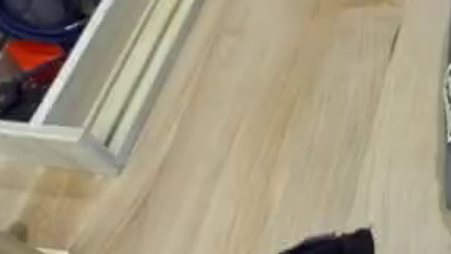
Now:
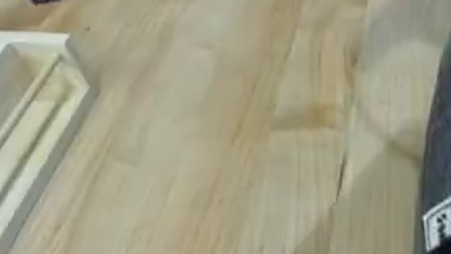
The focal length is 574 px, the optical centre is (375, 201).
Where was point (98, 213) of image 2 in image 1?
[215, 73]
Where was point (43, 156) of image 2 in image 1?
[175, 32]
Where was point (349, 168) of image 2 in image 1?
[400, 35]
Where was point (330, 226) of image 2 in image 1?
[382, 81]
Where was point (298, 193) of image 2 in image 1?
[360, 56]
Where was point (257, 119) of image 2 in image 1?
out of view
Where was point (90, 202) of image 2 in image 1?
[209, 65]
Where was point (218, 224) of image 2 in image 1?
[299, 80]
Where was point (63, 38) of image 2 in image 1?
out of view
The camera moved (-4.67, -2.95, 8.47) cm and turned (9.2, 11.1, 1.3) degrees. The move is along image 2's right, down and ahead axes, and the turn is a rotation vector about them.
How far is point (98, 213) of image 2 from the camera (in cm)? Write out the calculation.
Match in image 1: (215, 73)
Lens distortion: small
With the camera's turn undone = (215, 73) rotated by (-9.2, -11.1, -1.3) degrees = (90, 166)
Parallax in y = 166 - 213 = -47 px
Pixels from centre = 166 - 201 = -35 px
Depth = (focal length * move down - pixels from centre * move ahead) / parallax = (574 * (-2.95) - (-35) * 8.47) / (-47) = (-1693.3 - (-296.45)) / (-47) = -1396.85 / (-47) = 29.7 cm
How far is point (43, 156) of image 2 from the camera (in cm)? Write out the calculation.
Match in image 1: (175, 32)
Lens distortion: small
With the camera's turn undone = (175, 32) rotated by (-9.2, -11.1, -1.3) degrees = (46, 124)
Parallax in y = 124 - 156 = -32 px
Pixels from centre = 124 - 201 = -77 px
Depth = (focal length * move down - pixels from centre * move ahead) / parallax = (574 * (-2.95) - (-77) * 8.47) / (-32) = (-1693.3 - (-652.19)) / (-32) = -1041.11 / (-32) = 32.5 cm
